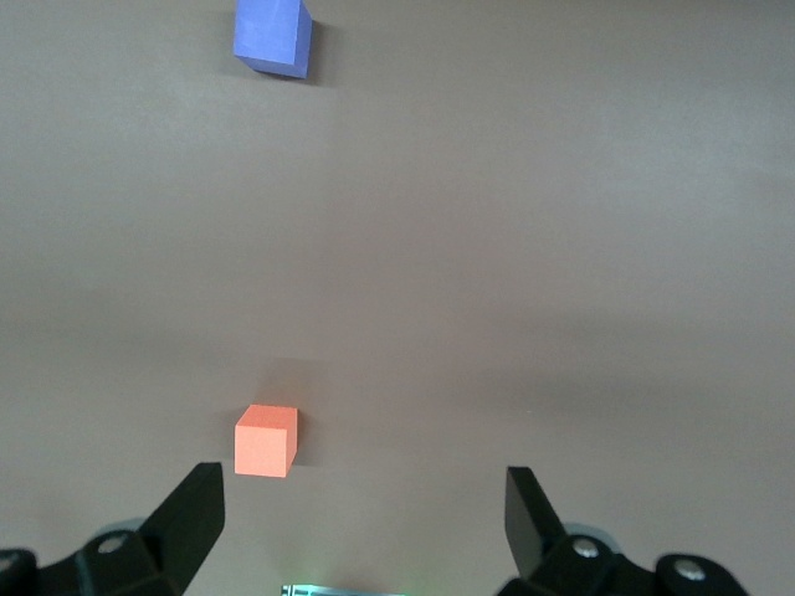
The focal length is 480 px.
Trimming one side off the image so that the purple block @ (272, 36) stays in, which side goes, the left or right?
right

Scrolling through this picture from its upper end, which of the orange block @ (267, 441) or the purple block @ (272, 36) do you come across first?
the purple block

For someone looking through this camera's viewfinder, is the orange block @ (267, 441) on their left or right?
left

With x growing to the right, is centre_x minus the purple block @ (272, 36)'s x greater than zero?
yes

